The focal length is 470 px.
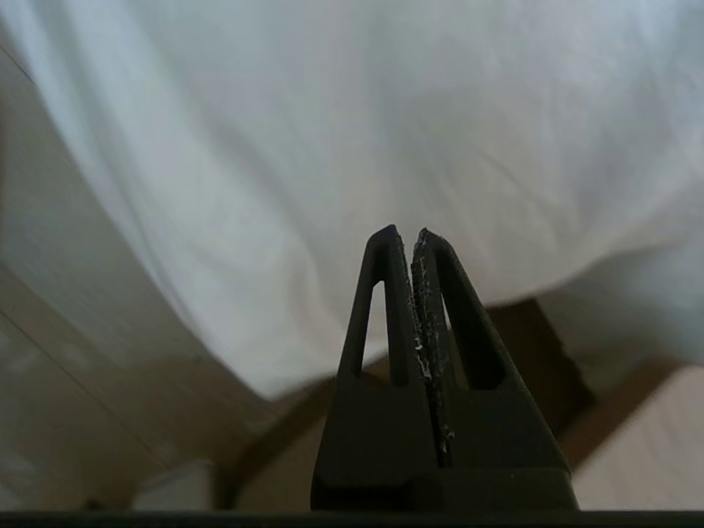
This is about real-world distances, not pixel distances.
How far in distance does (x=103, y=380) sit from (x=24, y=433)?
0.356ft

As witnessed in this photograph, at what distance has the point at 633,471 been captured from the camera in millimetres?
211

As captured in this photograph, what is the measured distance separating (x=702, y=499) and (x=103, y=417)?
64.6 centimetres

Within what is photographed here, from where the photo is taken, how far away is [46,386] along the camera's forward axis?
1.998 feet

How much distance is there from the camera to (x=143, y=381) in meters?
0.638

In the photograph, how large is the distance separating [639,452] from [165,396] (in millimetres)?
586

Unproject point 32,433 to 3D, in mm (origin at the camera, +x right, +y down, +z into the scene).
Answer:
(-398, 212, 611)

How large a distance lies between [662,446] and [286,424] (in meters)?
0.519

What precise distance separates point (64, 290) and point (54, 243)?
5.9 cm

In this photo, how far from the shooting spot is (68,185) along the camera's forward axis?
58.7cm

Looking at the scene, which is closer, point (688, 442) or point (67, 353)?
point (688, 442)

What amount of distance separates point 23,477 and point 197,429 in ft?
0.692

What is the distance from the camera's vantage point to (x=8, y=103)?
0.554 m

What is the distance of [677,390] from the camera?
213 millimetres

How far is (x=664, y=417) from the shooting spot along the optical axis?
0.212 meters

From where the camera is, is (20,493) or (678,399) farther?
(20,493)

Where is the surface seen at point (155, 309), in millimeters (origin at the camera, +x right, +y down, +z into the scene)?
(-255, 59, 634)

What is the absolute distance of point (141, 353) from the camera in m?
0.633

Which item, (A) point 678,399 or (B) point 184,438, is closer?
(A) point 678,399

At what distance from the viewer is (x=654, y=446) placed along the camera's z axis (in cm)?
21.2

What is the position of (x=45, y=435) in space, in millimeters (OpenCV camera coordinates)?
(-385, 217, 615)
